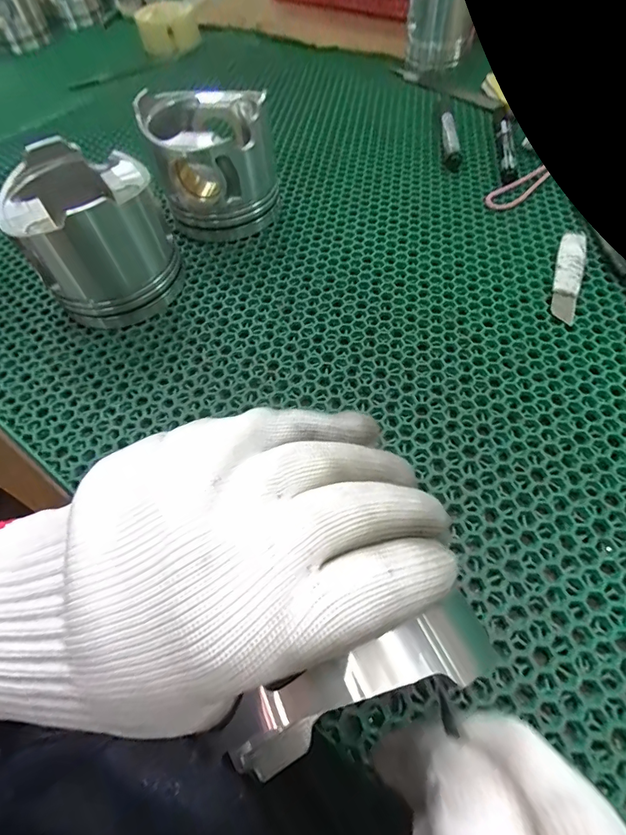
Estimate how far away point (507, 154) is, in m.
0.44
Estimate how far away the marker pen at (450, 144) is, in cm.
46.2
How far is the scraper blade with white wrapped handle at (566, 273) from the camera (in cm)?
35.1
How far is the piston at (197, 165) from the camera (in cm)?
39.5
